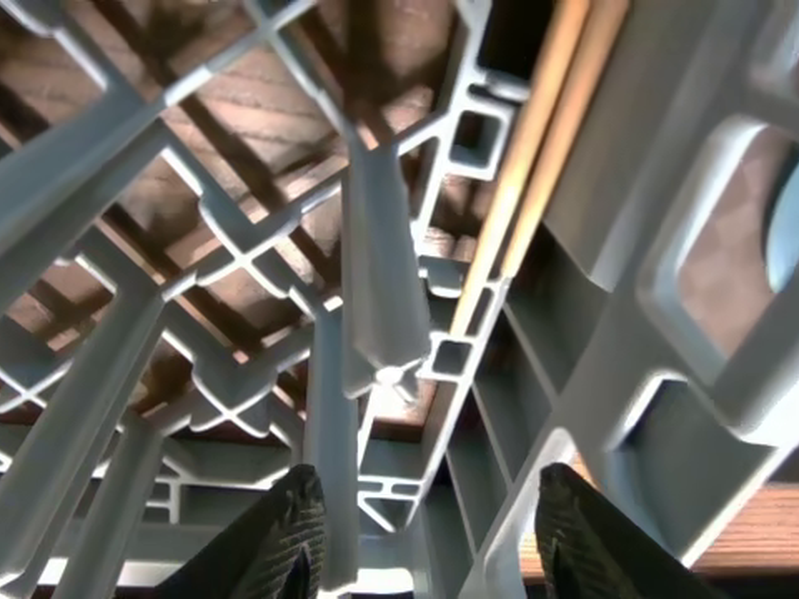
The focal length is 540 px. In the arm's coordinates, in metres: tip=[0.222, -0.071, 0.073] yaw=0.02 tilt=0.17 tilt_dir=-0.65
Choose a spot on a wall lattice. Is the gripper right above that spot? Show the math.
Wall lattice: at (556, 333)
Where the gripper would land: (384, 262)
Gap right in the picture: about 0.044 m
Gap up in the picture: about -0.006 m
Picture right, in the arm's axes = (cos(yaw), sin(yaw)) = (cos(0.02), sin(0.02)) = (1.000, 0.020)
Picture up, in the arm's axes = (-sin(yaw), cos(yaw)) = (-0.020, 1.000)
Move = gap right * picture right + gap up * picture up = 0.044 * (1.000, 0.020) + (-0.006) * (-0.020, 1.000) = (0.044, -0.005) m
Target = tip + move = (0.222, -0.071) + (0.044, -0.005) = (0.266, -0.076) m
Length of the move = sqrt(0.044^2 + (-0.005)^2) = 0.044 m
Lined up (within 0.02 m)? 0.044 >= 0.02, so no
